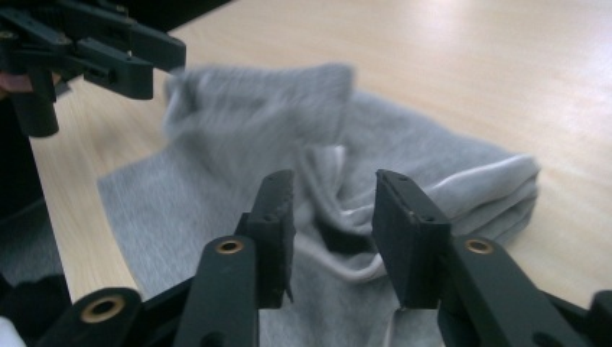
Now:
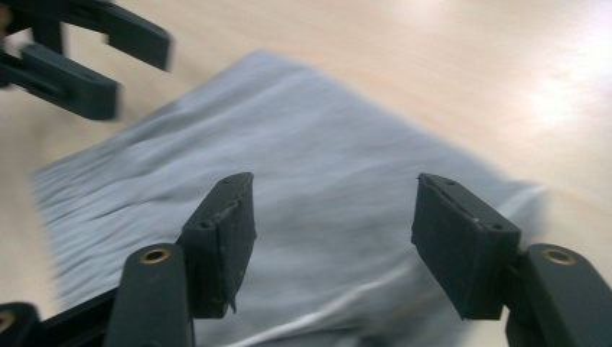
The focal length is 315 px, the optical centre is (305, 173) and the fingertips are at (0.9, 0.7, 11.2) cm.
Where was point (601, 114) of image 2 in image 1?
[596, 104]
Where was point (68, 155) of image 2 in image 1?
[127, 164]
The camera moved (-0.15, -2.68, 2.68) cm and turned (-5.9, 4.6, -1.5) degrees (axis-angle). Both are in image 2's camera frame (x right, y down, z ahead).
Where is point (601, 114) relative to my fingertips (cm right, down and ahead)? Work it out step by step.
Same point in image 1: (596, 104)
Lens distortion: small
With the camera's turn undone = (596, 104) rotated by (5.9, -4.6, 1.5) degrees = (561, 82)
Parallax in x = 561 - 601 = -40 px
Pixels from centre = 561 - 305 = 256 px
Depth = (focal length · move right - pixels from centre · move ahead) / parallax = (315 · (-0.15) - 256 · 2.68) / (-40) = (-47.25 - 686.08) / (-40) = -733.33 / (-40) = 18.3 cm
Right of the camera = (x - centre x) · depth / focal length = (601 - 305) · 18.3 / 315 = 17.2 cm
Down from the camera = (y - centre y) · depth / focal length = (114 - 173) · 18.3 / 315 = -3.4 cm
Offset = (right, down, depth) - fingertips = (17.2, -3.4, 18.3) - (0.9, 0.7, 11.2) = (16.3, -4.1, 7.1) cm
Between the fingers? no
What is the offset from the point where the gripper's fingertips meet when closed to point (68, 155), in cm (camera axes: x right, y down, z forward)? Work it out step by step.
Same point in image 1: (127, 164)
Lens distortion: small
With the camera's turn undone = (127, 164) rotated by (5.9, -4.6, 1.5) degrees = (91, 125)
Parallax in y = 125 - 155 = -30 px
Pixels from centre = 125 - 173 = -48 px
Depth = (focal length · move down - pixels from centre · move ahead) / parallax = (315 · (-2.68) - (-48) · 2.68) / (-30) = (-844.2 - (-128.64)) / (-30) = -715.56 / (-30) = 23.9 cm
Right of the camera ≈ -18.2 cm
Down from the camera ≈ -1.4 cm
Offset = (right, down, depth) - fingertips = (-18.2, -1.4, 23.9) - (0.9, 0.7, 11.2) = (-19.1, -2.1, 12.7) cm
Between the fingers? no
